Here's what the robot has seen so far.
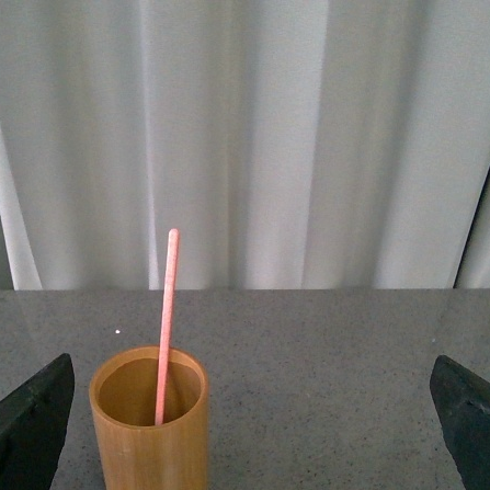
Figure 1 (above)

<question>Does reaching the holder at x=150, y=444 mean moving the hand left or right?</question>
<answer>left</answer>
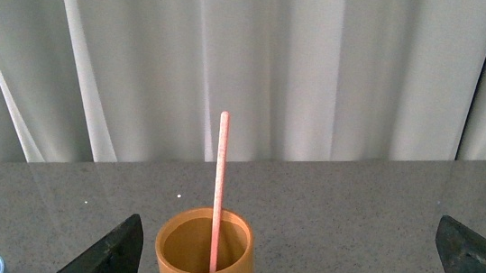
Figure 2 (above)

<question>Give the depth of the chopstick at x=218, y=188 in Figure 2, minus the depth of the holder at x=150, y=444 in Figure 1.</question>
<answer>4.8 cm</answer>
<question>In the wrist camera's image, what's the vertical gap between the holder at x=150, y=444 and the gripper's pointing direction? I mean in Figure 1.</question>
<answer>down by 16.6 cm</answer>
